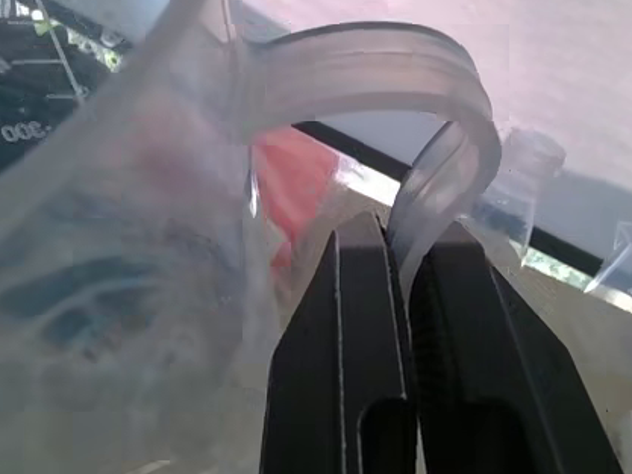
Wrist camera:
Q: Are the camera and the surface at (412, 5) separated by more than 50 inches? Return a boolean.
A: false
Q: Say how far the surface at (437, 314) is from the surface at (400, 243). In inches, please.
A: 0.5 inches
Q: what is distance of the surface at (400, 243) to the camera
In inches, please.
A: 3.2 inches
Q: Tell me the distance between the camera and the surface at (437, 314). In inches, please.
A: 2.8 inches
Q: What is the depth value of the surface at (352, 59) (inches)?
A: 2.7 inches
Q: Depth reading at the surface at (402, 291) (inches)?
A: 3.2 inches
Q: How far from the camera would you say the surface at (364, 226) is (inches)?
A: 3.3 inches
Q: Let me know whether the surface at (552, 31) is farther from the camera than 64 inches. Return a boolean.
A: false
